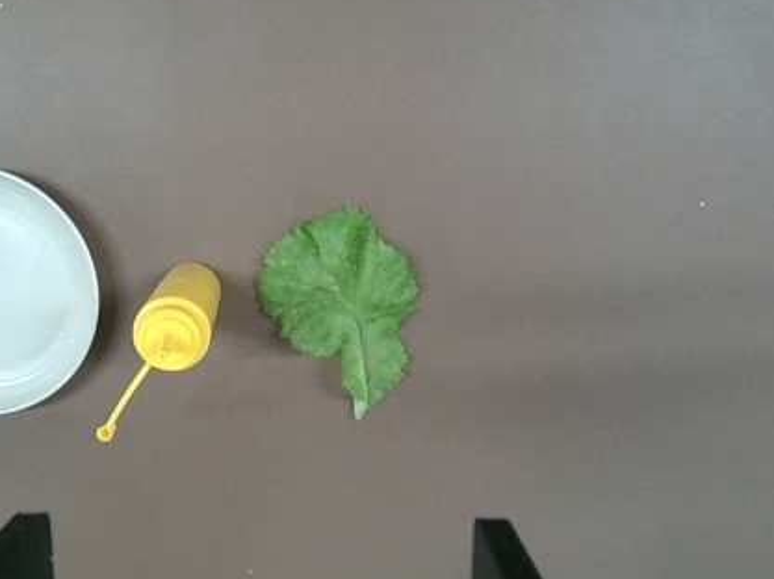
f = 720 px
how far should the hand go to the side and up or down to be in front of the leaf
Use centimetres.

3.1 cm right and 0.3 cm up in the gripper's own frame.

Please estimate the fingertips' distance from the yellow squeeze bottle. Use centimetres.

28.2 cm in a straight line.

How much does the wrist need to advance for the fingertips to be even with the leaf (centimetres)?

The leaf is 39.1 cm ahead.

